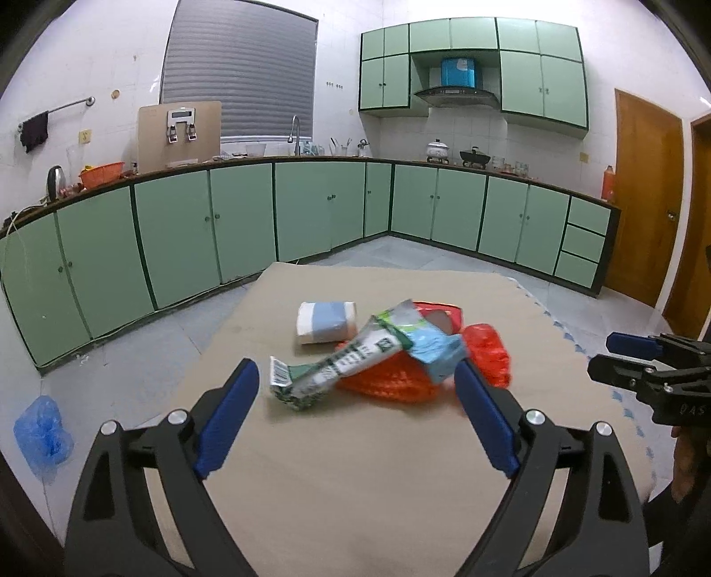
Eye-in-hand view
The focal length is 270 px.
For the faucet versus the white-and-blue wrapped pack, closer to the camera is the white-and-blue wrapped pack.
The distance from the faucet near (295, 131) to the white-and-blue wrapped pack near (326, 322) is 92 inches.
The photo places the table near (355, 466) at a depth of 8 inches.
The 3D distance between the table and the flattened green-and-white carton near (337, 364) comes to 4 inches.
